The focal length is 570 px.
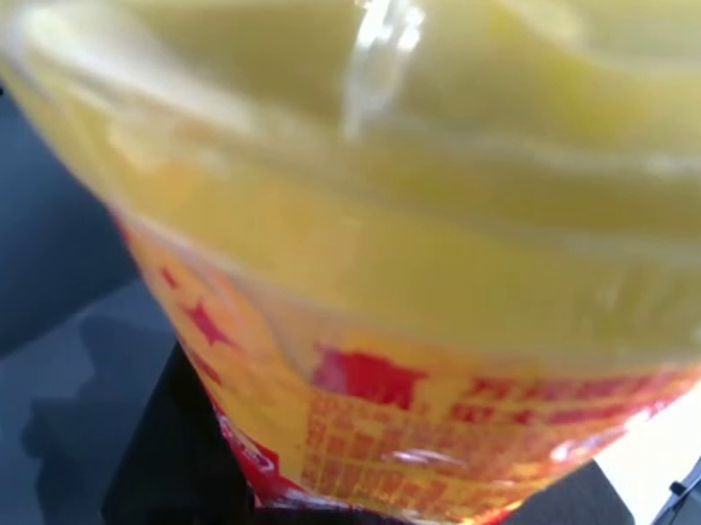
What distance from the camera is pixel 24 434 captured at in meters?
0.224

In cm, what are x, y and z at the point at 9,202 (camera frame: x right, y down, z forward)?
(-18.6, -3.3, 28.8)

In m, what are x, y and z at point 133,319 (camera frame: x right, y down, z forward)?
(-0.107, 0.028, 0.267)

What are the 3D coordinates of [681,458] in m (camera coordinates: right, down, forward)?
(0.263, 0.158, 0.477)

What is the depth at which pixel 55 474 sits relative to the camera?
0.718 ft

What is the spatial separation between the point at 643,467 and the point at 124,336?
41.6 centimetres

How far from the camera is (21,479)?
21.4cm

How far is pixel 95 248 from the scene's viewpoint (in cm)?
28.5

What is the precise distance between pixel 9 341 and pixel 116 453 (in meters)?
0.075

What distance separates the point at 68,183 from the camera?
30.5 cm

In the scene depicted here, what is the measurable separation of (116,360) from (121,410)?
2.5cm

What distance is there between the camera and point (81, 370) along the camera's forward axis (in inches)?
9.66

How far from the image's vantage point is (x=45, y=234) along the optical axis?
0.926ft

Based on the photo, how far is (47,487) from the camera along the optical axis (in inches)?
8.46

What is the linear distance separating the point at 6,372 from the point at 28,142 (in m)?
0.150

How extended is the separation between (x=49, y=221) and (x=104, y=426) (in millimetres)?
121

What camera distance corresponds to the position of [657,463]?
1.547 ft
